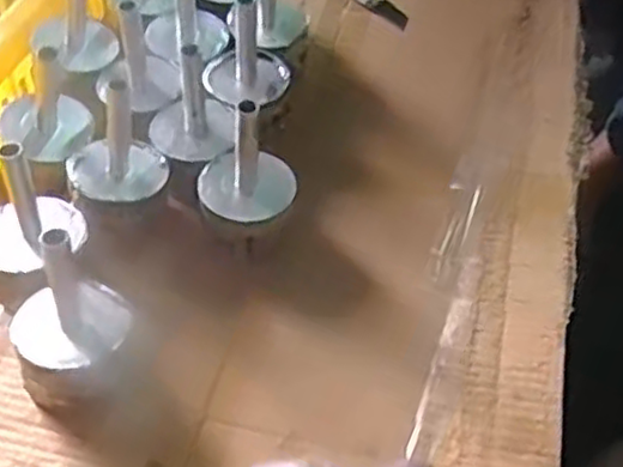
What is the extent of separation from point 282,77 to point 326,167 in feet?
0.24

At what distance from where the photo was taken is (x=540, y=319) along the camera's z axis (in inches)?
18.78

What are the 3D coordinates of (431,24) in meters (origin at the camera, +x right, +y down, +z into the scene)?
(0.100, -0.174, 0.668)

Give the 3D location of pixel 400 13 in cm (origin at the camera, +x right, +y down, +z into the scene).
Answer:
(7.5, -18.6, 67.7)

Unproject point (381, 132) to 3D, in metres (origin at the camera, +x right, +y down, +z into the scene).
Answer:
(0.052, -0.075, 0.593)

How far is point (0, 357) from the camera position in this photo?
17.94 inches

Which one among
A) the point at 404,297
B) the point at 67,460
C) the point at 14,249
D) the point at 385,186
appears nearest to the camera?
the point at 67,460

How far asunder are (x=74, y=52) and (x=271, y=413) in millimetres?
305

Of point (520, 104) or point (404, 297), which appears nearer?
point (404, 297)

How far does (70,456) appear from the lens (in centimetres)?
41.2

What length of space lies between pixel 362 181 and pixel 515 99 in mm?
145

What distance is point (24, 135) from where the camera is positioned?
530mm

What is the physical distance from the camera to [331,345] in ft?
1.57

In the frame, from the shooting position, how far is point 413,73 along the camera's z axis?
2.089 feet

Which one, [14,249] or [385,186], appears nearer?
[14,249]

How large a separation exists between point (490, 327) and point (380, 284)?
0.07 meters

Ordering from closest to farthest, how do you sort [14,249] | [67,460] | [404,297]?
[67,460], [14,249], [404,297]

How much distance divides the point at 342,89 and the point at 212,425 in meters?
0.29

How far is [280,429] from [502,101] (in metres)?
0.32

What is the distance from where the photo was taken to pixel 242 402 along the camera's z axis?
44.7 cm

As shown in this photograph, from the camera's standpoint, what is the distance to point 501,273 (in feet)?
1.66

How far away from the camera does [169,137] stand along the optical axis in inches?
21.16

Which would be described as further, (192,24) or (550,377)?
(192,24)
